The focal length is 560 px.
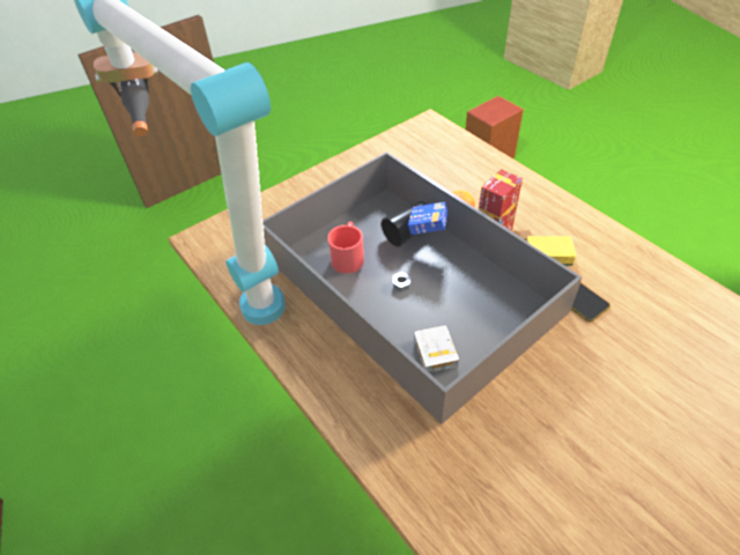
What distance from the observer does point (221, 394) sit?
2124 millimetres

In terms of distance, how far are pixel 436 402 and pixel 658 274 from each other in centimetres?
65.2

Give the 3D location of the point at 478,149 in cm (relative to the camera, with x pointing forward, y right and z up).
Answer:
(165.6, 31.8, 37.5)

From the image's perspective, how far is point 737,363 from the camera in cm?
114.2

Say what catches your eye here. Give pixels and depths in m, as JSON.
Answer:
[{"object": "box", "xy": [501, 198], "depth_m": 1.274}, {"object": "cup", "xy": [401, 223], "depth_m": 1.345}, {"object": "sponge", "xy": [555, 248], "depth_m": 1.332}]

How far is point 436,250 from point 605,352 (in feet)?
1.47

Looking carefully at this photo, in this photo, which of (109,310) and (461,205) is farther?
(109,310)

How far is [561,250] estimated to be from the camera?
1326mm

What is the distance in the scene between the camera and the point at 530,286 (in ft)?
4.23

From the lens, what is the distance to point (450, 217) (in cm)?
139.1

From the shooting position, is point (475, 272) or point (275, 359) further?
point (475, 272)

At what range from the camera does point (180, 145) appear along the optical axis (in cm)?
277.0

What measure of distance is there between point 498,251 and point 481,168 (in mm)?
379

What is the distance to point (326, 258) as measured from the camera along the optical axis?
1.38 meters

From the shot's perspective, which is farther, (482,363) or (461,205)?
(461,205)

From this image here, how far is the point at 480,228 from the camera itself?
1320 millimetres

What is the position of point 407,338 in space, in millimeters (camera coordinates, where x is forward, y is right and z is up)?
(1212, 81, -131)

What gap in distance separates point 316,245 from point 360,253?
0.479 ft
